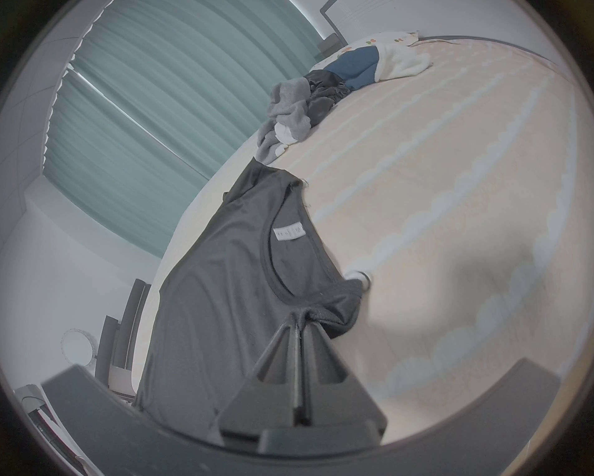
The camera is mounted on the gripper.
Query: How far back from the lens is the spot at <300, 268>? Reply in plain English.
Result: Approximately 15.0 cm.
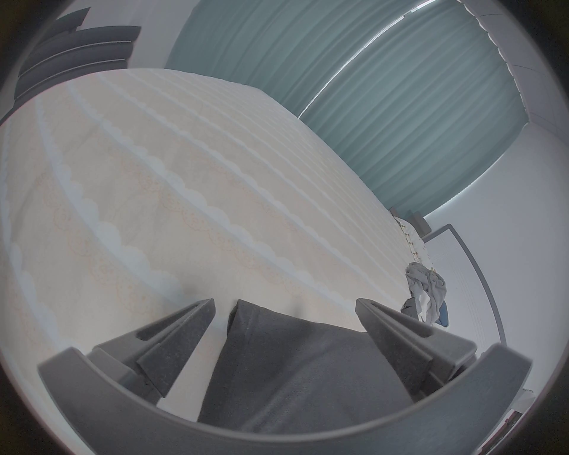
Query: How far back from the lens is the spot at <192, 123>? Reply in plain English.
Result: Approximately 19.5 cm.
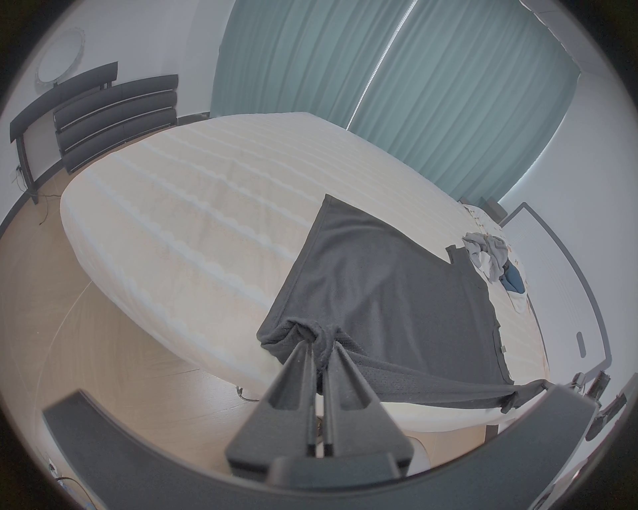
Query: How far back from the lens is the spot at <285, 179>? Reply in plain English.
Result: Approximately 36.1 cm.
